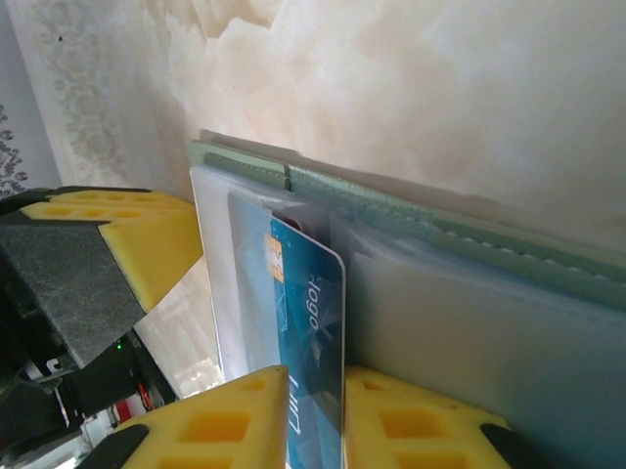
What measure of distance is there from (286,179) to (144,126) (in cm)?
11.6

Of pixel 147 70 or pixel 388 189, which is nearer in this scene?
pixel 388 189

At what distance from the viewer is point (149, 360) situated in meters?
0.370

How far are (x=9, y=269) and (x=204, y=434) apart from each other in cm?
10.1

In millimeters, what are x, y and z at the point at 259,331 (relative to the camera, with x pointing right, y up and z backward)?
(-16, -28, -116)

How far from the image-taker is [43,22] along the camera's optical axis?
1.005 ft

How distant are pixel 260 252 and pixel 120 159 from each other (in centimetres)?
18.2

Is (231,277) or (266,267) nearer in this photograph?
(266,267)

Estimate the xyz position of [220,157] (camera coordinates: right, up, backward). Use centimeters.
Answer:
(-3.1, 2.7, -13.0)

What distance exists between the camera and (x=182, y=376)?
0.287 metres

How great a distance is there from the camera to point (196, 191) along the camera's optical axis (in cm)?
13.1

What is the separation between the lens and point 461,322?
0.068 meters

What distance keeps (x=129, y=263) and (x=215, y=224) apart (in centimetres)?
3.5

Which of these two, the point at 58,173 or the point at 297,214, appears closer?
the point at 297,214

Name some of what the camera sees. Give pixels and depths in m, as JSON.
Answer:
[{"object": "glossy blue credit card", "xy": [305, 313], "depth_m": 0.090}, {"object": "opened card holder", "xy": [440, 230], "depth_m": 0.070}]

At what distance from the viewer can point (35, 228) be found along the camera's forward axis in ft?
0.400

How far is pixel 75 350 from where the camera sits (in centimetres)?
13.8

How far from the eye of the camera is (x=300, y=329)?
9.4cm
